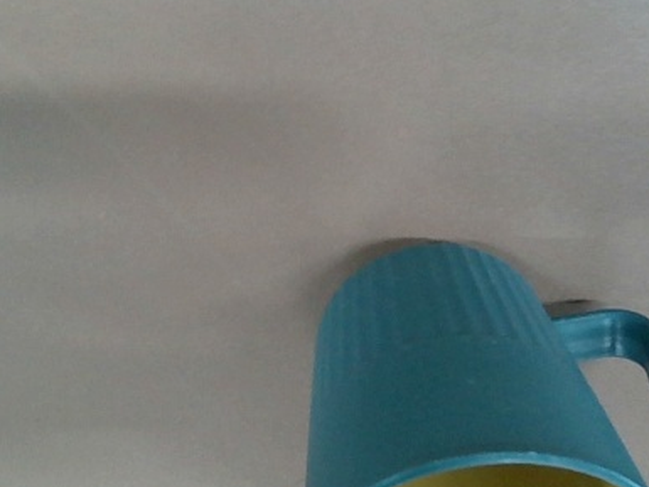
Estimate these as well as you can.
Identify whichever of the cup seen at column 484, row 432 and the surface at column 10, row 61 lies farther from the camera. Answer in JSON.
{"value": "surface at column 10, row 61"}
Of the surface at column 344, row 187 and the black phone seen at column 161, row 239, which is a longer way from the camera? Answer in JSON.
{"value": null}
